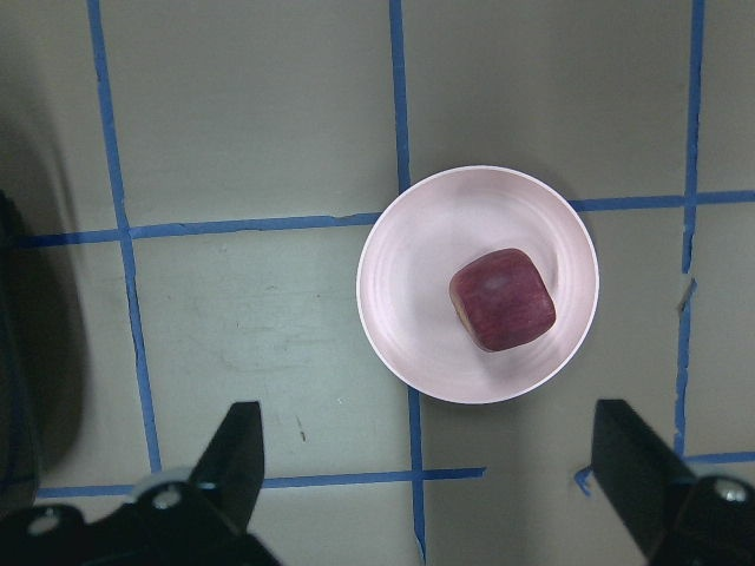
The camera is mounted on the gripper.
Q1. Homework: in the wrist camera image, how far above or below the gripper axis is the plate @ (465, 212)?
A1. Up 32 mm

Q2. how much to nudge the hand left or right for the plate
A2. Right 46 mm

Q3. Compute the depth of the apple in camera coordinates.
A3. ~395 mm

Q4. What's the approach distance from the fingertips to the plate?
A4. ~312 mm

